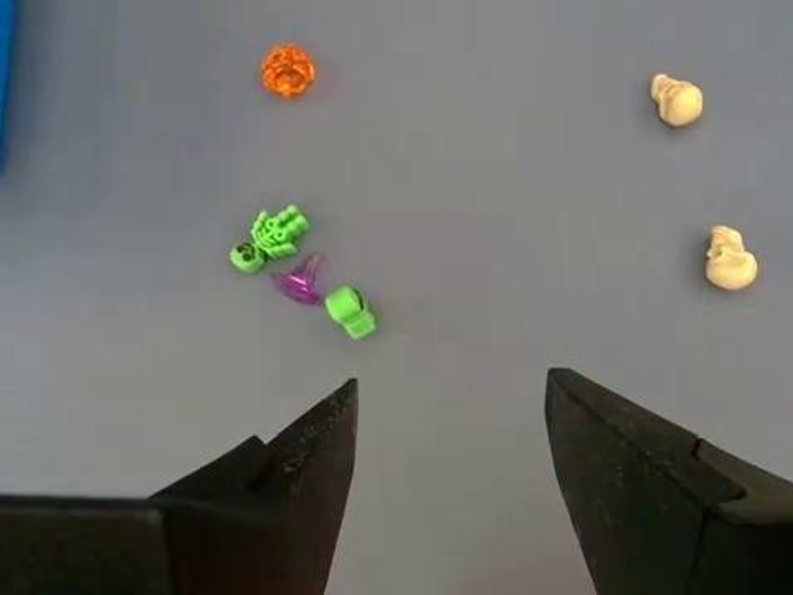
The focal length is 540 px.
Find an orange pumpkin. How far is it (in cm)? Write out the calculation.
Position in the image: (284, 70)
Edges: (288, 43), (288, 98)
Size in the image = 98 - 43 = 55 px
Real size: about 2.4 cm
Distance from the camera = focal length * real size / size in the image = 540 * 2.4 / 55 = 23.6 cm
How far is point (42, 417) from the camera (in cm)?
22.4
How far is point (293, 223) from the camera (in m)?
0.22
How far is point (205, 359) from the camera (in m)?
0.22
